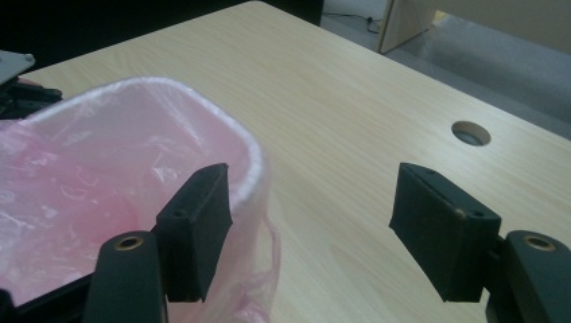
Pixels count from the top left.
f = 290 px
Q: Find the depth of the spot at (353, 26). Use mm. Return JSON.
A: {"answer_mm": 2062}
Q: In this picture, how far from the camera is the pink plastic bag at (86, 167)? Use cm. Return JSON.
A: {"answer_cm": 17.8}
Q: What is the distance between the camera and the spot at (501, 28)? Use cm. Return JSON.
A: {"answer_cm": 133.6}
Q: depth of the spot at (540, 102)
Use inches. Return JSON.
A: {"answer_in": 62.2}
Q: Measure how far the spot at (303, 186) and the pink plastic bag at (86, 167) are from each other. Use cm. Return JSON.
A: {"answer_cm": 20.8}
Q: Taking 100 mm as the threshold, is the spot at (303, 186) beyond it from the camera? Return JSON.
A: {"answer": true}
